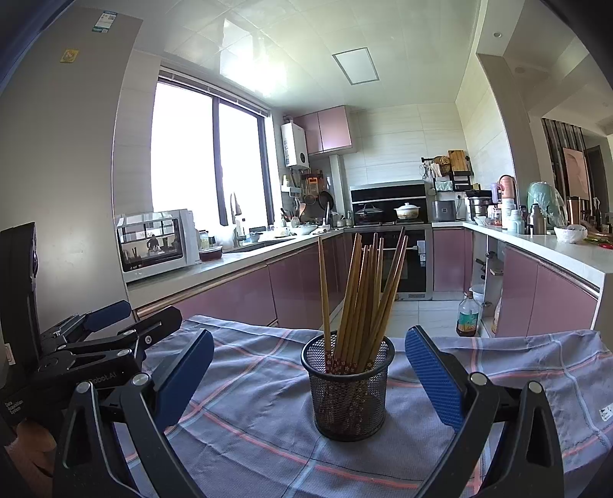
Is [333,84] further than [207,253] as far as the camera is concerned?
Yes

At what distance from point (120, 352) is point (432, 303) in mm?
2454

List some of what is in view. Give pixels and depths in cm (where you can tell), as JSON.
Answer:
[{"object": "microwave", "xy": [157, 245], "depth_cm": 79.3}, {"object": "sauce bottle", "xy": [468, 314], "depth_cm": 137.5}, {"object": "black mesh holder", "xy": [349, 387]}, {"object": "checked cloth", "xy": [249, 421], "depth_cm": 22.8}]

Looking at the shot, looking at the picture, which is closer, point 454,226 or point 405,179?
point 454,226

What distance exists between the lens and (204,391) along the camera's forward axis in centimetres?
28.2

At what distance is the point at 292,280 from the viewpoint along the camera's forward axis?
1425 millimetres

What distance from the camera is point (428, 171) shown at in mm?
2332

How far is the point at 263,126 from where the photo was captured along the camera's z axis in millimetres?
2272

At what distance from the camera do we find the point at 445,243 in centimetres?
198.1

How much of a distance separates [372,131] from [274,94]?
1.295m

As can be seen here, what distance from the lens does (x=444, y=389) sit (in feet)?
0.237

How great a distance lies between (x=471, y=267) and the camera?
6.070 ft

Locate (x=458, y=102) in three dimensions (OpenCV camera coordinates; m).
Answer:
(1.768, -1.926, 1.845)

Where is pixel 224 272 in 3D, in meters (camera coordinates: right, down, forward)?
(-0.337, 0.032, 0.908)

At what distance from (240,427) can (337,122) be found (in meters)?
2.936

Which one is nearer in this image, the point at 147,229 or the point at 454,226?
the point at 147,229

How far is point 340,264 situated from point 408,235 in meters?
0.762

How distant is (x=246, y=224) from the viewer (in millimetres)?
1795
